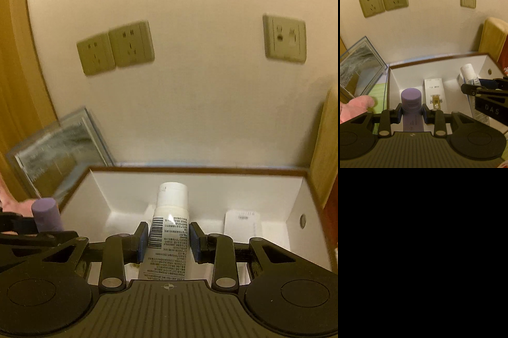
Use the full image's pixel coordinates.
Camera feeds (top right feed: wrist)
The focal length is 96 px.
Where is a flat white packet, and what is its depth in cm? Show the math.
Position in the image: (434, 90)
Edge pixels: (425, 97), (445, 95)
Size in the image = sqrt((445 - 425)**2 + (97 - 95)**2) = 20 px
Actual size ~ 5.8 cm
Depth = focal length * actual size / size in the image = 96 * 5.8 / 20 = 27.8 cm
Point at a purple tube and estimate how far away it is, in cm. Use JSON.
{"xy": [411, 103], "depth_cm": 11.7}
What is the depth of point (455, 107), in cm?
27.3
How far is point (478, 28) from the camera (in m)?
0.336
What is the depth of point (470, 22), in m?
0.316
